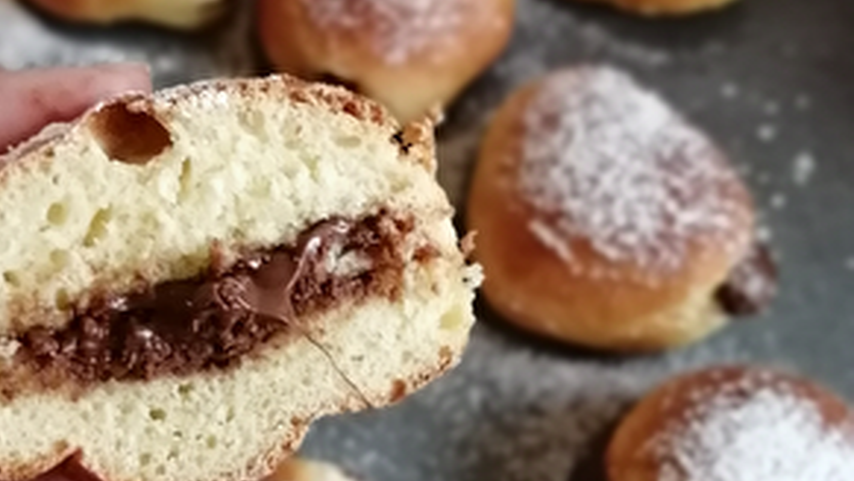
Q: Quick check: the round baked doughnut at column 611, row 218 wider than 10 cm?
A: nope
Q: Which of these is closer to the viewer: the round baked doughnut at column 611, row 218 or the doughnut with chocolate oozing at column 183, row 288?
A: doughnut with chocolate oozing
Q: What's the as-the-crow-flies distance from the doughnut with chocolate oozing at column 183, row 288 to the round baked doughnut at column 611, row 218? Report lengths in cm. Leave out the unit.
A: 12.2
